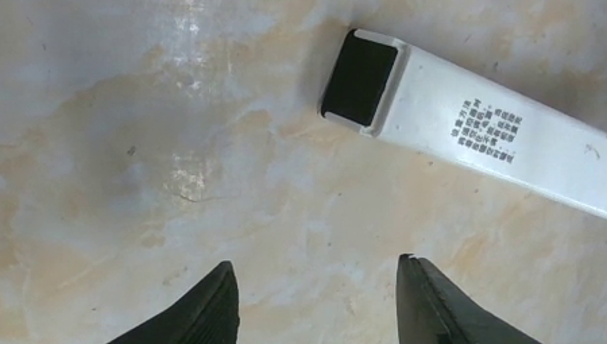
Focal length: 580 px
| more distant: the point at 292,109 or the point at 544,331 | the point at 544,331 |
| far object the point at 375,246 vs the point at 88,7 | the point at 375,246 |
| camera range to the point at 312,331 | 23 cm |
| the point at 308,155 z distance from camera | 19 cm |
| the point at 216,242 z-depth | 19 cm |
